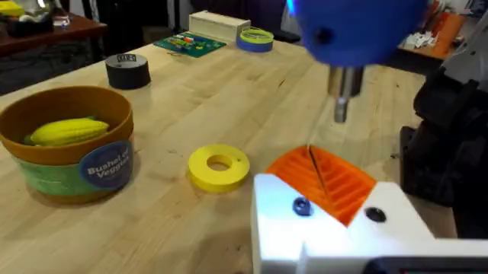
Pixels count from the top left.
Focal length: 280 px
Does the width of the black tape roll near (128, 70) exceed 100 mm? (yes/no)
no
Ranking the yellow toy corn near (69, 131) and the black tape roll near (128, 70) by distance from the camera, which comes out farther?
the black tape roll
